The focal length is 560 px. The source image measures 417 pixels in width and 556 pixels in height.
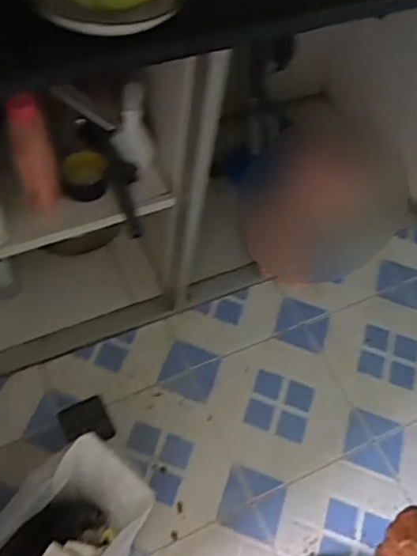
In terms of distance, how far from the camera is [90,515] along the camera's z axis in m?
1.01

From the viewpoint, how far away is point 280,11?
0.88 meters

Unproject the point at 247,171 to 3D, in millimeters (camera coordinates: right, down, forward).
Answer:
(111, -307, 1602)

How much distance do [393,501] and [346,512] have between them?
101 mm

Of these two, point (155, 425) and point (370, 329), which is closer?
point (155, 425)

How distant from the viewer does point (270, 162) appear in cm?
160.5

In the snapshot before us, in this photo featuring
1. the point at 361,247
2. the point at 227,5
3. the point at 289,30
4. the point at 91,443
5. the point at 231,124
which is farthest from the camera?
the point at 361,247

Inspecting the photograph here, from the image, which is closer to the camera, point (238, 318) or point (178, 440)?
point (178, 440)

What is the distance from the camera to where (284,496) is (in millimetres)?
1159

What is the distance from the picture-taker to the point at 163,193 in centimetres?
106.1

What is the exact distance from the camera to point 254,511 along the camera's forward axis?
114.0 cm

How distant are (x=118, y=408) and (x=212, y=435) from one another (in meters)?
0.21

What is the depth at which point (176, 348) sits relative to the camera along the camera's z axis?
1288 millimetres

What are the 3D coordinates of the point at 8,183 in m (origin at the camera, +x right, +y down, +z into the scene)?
(-0.370, -0.174, 1.016)

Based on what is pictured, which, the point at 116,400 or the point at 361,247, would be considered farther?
the point at 361,247

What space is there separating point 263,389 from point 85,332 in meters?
0.43

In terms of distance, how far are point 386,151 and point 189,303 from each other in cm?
76.3

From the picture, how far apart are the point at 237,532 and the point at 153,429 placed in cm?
25.8

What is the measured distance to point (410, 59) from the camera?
57.75 inches

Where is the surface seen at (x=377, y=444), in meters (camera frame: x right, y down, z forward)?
(0.368, 0.360, 1.253)

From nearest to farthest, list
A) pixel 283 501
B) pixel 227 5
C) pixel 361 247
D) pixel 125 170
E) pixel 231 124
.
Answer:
1. pixel 227 5
2. pixel 125 170
3. pixel 283 501
4. pixel 231 124
5. pixel 361 247

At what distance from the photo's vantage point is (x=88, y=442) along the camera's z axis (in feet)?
3.08

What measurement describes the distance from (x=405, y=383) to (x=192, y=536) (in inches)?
23.54
